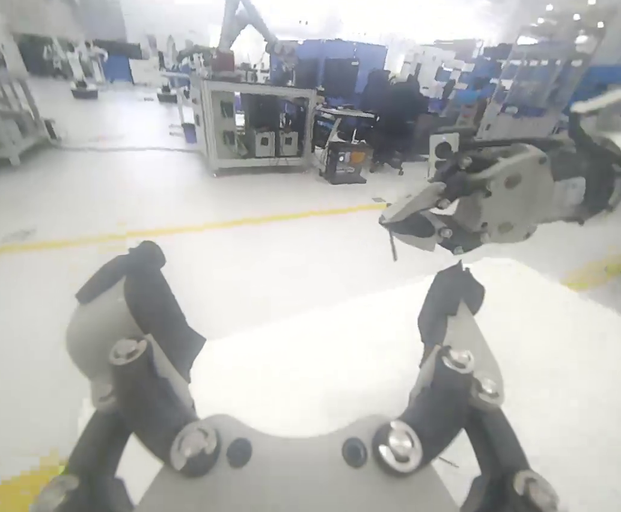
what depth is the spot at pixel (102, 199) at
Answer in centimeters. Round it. 235 cm
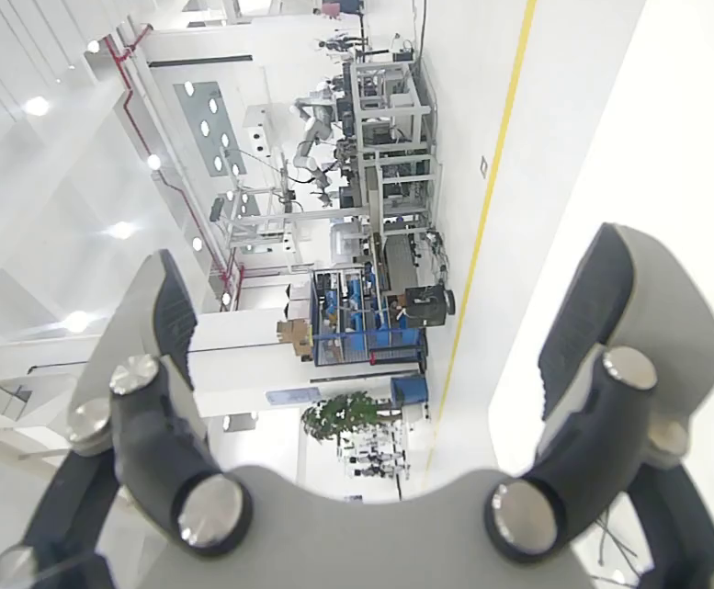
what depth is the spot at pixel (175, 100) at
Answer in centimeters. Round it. 668 cm
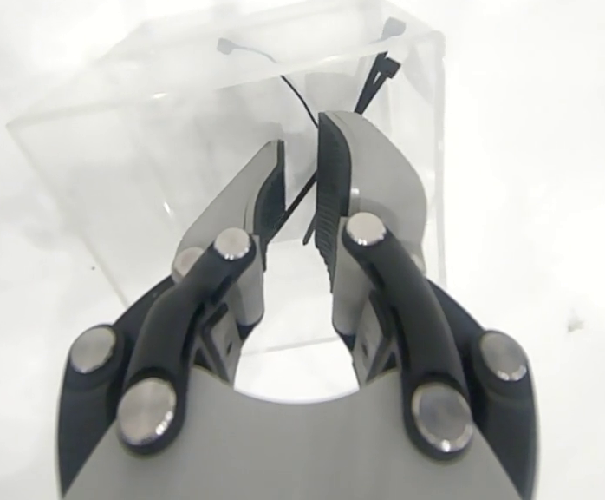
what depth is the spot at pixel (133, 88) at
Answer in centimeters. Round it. 11 cm
